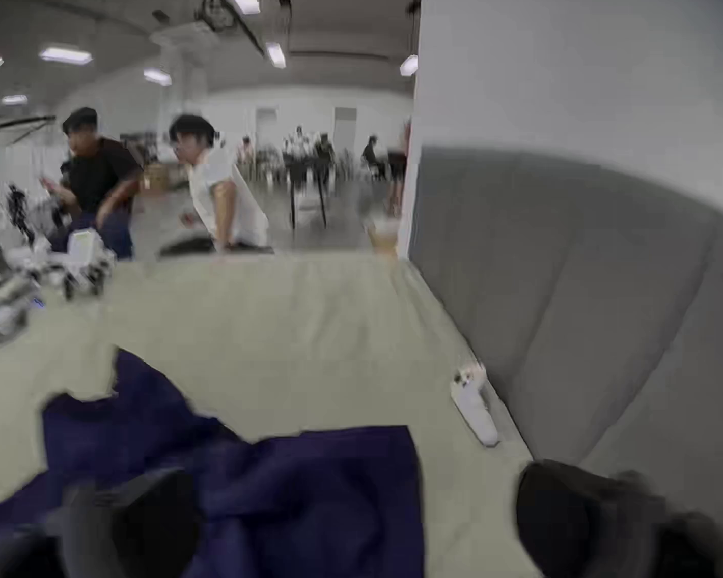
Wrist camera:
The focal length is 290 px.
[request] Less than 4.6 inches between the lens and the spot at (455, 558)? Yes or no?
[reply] No.
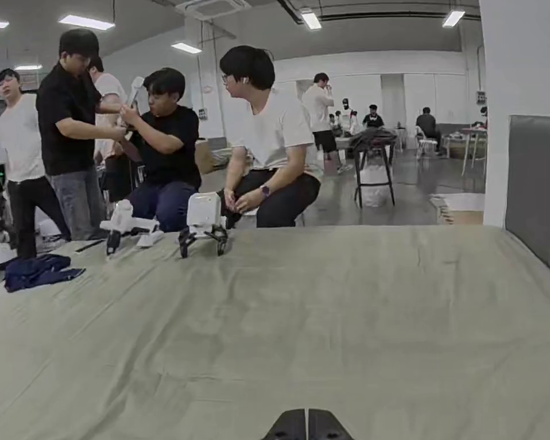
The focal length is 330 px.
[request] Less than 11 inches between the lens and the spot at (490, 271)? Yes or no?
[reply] No.
